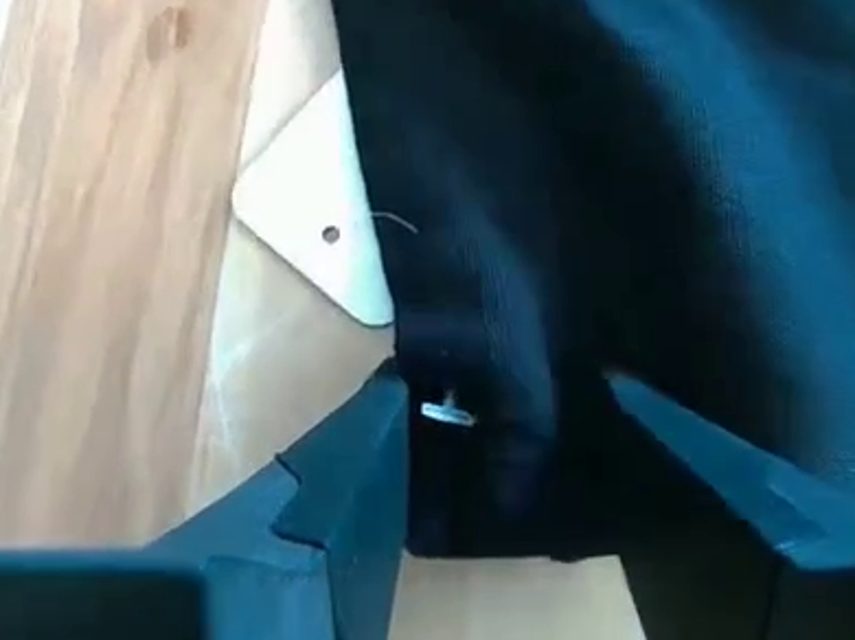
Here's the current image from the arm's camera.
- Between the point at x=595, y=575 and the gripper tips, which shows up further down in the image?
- In the image, the point at x=595, y=575 appears further down.
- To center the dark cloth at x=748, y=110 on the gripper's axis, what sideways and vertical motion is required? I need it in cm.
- Move 4.0 cm to the right and 4.1 cm up.
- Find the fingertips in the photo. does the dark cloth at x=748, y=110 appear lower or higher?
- In the photo, the dark cloth at x=748, y=110 appears higher than the fingertips.
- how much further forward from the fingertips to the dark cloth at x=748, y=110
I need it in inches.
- About 0.9 in, forward only.
